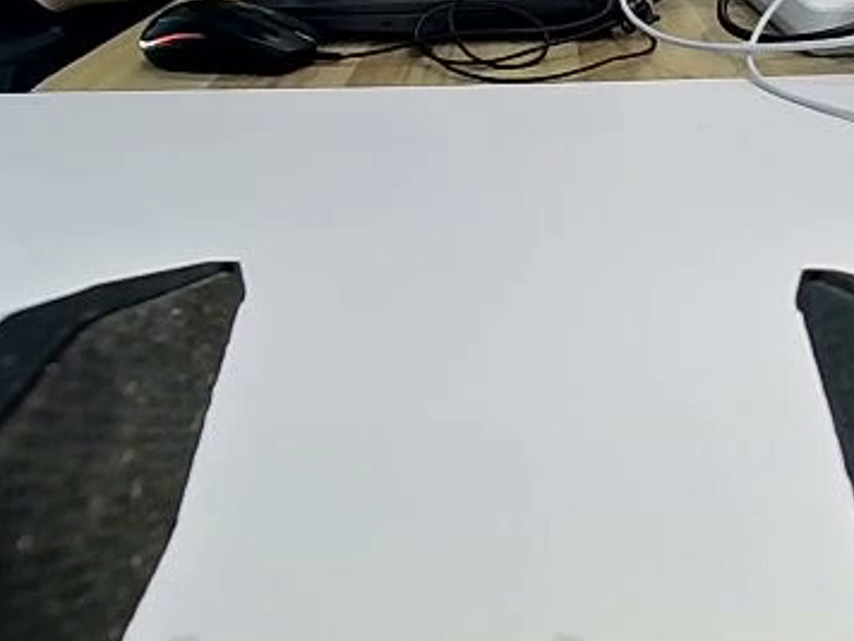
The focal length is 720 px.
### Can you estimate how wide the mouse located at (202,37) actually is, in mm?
Close to 49 millimetres.

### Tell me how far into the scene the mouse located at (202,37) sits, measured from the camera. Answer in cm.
It's about 47.1 centimetres away.

